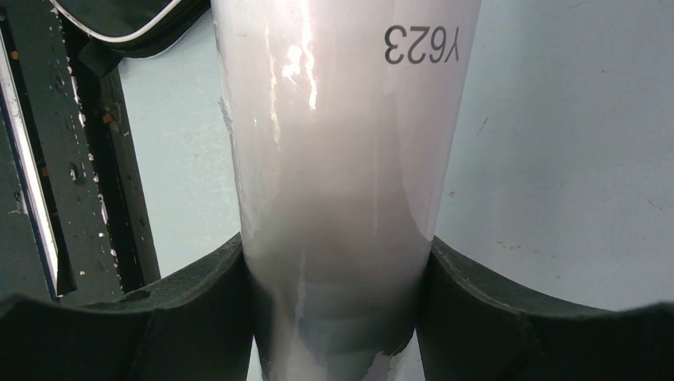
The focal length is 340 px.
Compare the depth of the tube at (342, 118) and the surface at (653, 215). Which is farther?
The surface at (653, 215).

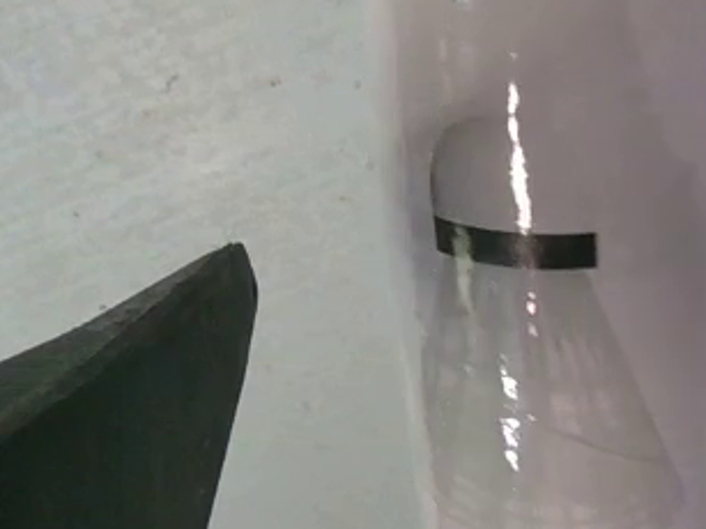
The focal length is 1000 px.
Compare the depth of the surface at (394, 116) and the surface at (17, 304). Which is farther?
The surface at (17, 304).

